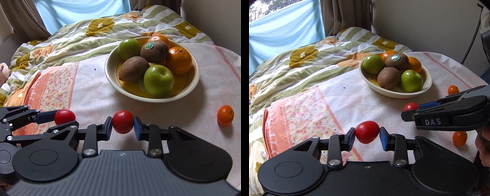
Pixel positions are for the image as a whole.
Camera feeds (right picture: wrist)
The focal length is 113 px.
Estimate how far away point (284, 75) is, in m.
0.61
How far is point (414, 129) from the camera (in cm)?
20.6
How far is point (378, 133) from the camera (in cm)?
14.2
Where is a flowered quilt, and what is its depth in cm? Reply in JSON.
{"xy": [301, 63], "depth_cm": 67.1}
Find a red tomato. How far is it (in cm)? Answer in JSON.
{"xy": [367, 132], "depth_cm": 13.6}
